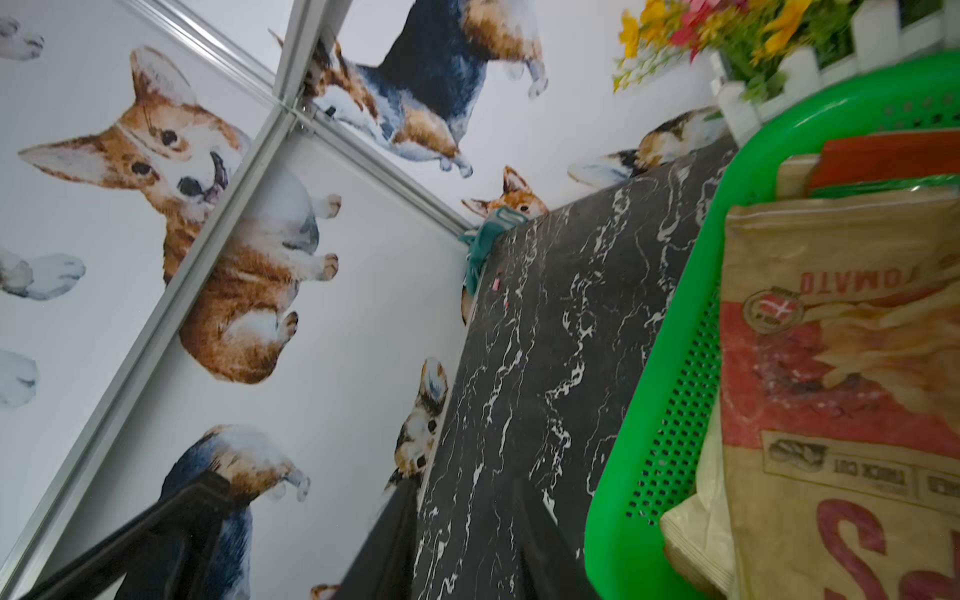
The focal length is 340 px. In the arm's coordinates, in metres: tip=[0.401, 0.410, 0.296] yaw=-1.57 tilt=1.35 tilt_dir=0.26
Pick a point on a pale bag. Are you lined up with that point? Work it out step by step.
Pale bag: pixel (693, 524)
Going straight down, the gripper lands at: (737, 576)
Error right in the picture ≈ -0.018 m
Error up in the picture ≈ 0.029 m
Picture right, in the arm's axes = (cos(yaw), sin(yaw)) = (cos(-1.57), sin(-1.57)) = (0.001, -1.000)
Picture up, in the arm's axes = (-sin(yaw), cos(yaw)) = (1.000, 0.001)
Move = error right × picture right + error up × picture up = -0.018 × (0.001, -1.000) + 0.029 × (1.000, 0.001) = (0.029, 0.018) m
Target = tip + move = (0.401, 0.410) + (0.029, 0.018) = (0.430, 0.428) m
Length of the move = √(0.029² + 0.018²) = 0.034 m
Lined up (within 0.02 m)? 0.034 ≥ 0.02, so no
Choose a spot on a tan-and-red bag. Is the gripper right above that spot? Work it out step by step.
Tan-and-red bag: pixel (841, 364)
Going straight down, the gripper lands at: (737, 576)
Error right in the picture ≈ 0.096 m
Error up in the picture ≈ 0.075 m
Picture right, in the arm's axes = (cos(yaw), sin(yaw)) = (cos(-1.57), sin(-1.57)) = (0.001, -1.000)
Picture up, in the arm's axes = (-sin(yaw), cos(yaw)) = (1.000, 0.001)
Move = error right × picture right + error up × picture up = 0.096 × (0.001, -1.000) + 0.075 × (1.000, 0.001) = (0.075, -0.096) m
Target = tip + move = (0.401, 0.410) + (0.075, -0.096) = (0.476, 0.314) m
Length of the move = √(0.075² + (-0.096)²) = 0.122 m
Lined up (within 0.02 m)? 0.122 ≥ 0.02, so no
